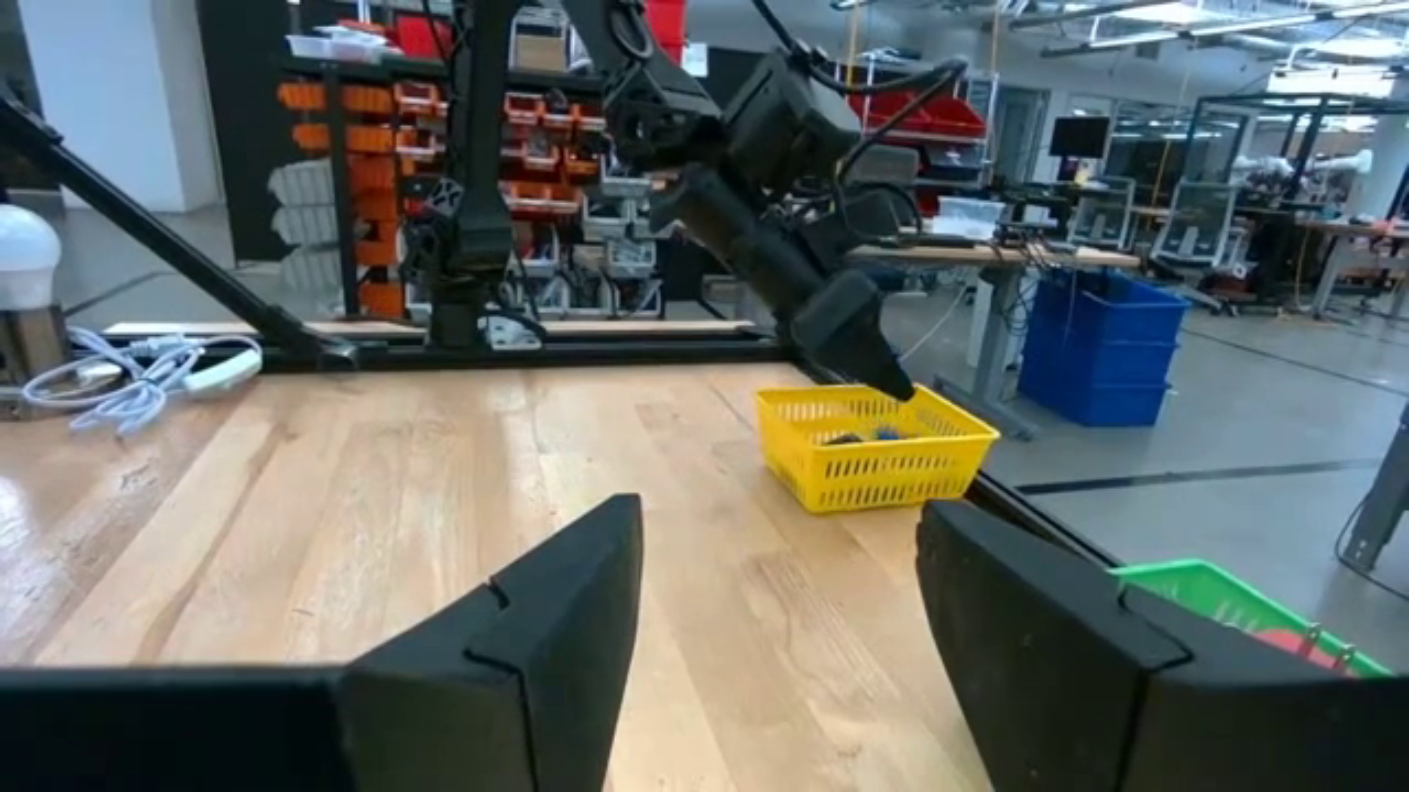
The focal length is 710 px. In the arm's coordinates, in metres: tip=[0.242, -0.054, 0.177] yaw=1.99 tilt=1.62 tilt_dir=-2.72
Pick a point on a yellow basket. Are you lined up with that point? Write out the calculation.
Yellow basket: pixel (868, 474)
Where the gripper would land if it went straight down: below the image
Gap right in the image: about 0.106 m
Gap up in the image: about 0.345 m
Image right, in the arm's axes = (cos(yaw), sin(yaw)) = (cos(1.99), sin(1.99)) = (-0.407, 0.913)
Image up, in the arm's axes = (-sin(yaw), cos(yaw)) = (-0.913, -0.407)
Move = gap right * image right + gap up * image up = 0.106 * (-0.407, 0.913) + 0.345 * (-0.913, -0.407) = (-0.358, -0.044) m
Goal = tip + move = (0.242, -0.054) + (-0.358, -0.044) = (-0.116, -0.098) m
Distance to move = sqrt((-0.358)^2 + (-0.044)^2) = 0.361 m
Lined up (within 0.02 m)? 0.361 >= 0.02, so no
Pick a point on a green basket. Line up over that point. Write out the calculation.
Green basket: pixel (1192, 581)
Where the gripper would land if it went straight down: below the image
Gap right in the image: about 0.235 m
Gap up in the image: about 0.202 m
Image right, in the arm's axes = (cos(yaw), sin(yaw)) = (cos(1.99), sin(1.99)) = (-0.407, 0.913)
Image up, in the arm's axes = (-sin(yaw), cos(yaw)) = (-0.913, -0.407)
Move = gap right * image right + gap up * image up = 0.235 * (-0.407, 0.913) + 0.202 * (-0.913, -0.407) = (-0.280, 0.132) m
Goal = tip + move = (0.242, -0.054) + (-0.280, 0.132) = (-0.038, 0.078) m
Distance to move = sqrt((-0.280)^2 + 0.132^2) = 0.310 m
Lined up already (within 0.02 m)? 0.310 >= 0.02, so no
